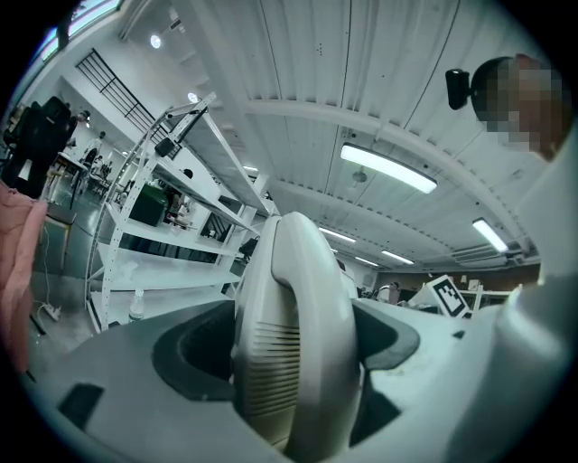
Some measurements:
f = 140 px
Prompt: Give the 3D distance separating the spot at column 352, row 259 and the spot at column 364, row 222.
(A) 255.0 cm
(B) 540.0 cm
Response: (A) 255.0 cm

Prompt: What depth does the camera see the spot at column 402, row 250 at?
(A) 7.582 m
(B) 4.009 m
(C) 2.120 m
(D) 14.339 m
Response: (B) 4.009 m

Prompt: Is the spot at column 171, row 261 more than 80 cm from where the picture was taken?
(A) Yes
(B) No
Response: (A) Yes

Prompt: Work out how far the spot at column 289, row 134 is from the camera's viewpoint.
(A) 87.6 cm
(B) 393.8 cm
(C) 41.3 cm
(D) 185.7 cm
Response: (D) 185.7 cm

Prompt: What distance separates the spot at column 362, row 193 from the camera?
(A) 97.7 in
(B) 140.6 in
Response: (A) 97.7 in

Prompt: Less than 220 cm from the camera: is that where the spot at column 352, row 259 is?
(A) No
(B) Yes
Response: (A) No

